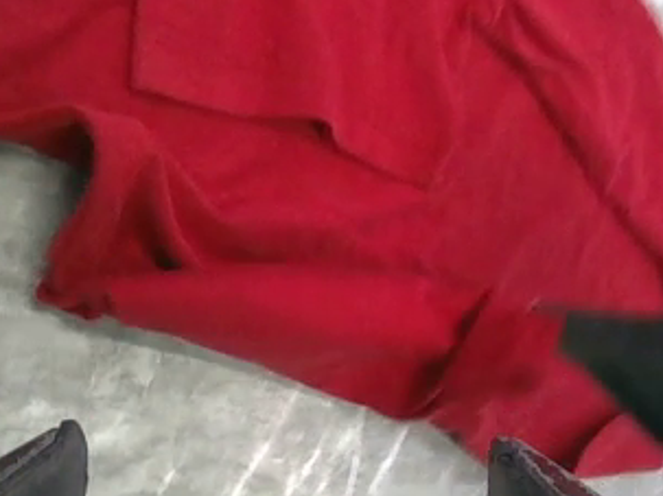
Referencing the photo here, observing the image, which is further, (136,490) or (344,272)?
(344,272)

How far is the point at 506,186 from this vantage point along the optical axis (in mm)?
483

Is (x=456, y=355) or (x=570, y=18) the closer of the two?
(x=456, y=355)

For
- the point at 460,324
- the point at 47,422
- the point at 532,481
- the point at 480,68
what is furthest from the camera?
the point at 480,68

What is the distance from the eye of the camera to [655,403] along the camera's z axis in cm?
31.3

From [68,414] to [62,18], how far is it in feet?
0.416

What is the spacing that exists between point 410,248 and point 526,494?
0.988 feet

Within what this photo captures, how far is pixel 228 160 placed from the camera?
326mm

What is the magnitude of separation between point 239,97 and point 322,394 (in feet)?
0.446

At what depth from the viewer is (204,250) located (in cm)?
30.7

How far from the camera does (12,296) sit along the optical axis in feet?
0.877

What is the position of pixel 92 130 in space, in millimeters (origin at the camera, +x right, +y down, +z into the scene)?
(-69, -34, 254)

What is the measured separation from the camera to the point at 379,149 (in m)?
0.390

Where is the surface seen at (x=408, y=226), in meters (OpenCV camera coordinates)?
(0.037, -0.010, 0.415)

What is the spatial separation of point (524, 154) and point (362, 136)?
150 millimetres

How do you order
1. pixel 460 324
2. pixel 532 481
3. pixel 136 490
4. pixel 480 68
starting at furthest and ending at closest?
1. pixel 480 68
2. pixel 460 324
3. pixel 136 490
4. pixel 532 481

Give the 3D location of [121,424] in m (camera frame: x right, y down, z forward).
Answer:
(-0.075, 0.063, 0.299)

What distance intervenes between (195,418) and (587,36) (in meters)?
0.349

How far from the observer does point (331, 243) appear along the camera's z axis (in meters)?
0.369

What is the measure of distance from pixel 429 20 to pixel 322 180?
10.3 centimetres

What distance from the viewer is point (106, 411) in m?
0.294

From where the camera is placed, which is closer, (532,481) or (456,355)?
(532,481)

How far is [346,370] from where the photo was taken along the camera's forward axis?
36.2cm
